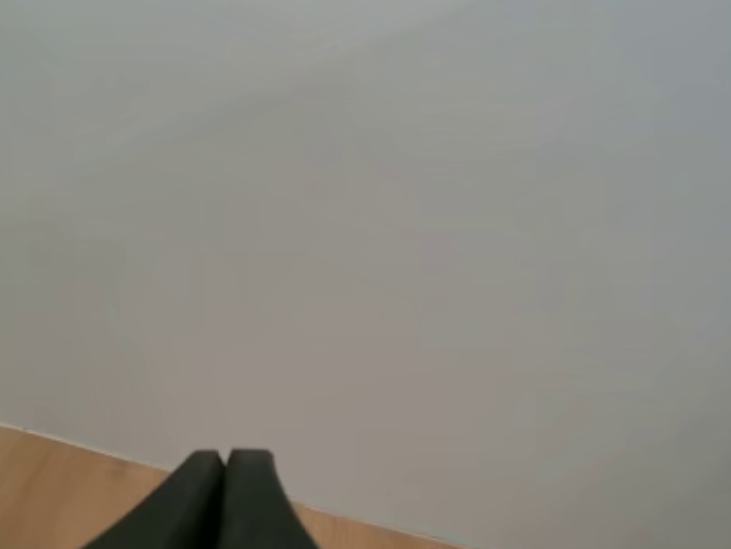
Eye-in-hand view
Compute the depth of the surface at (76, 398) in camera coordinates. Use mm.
Depth: 450mm.
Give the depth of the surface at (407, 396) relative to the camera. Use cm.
The camera is 43.1cm from the surface at (407, 396).
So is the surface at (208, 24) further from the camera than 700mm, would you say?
No
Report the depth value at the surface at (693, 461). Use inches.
17.3in.
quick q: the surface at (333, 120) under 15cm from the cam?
No
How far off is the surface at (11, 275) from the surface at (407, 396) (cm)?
Close to 25.3cm.
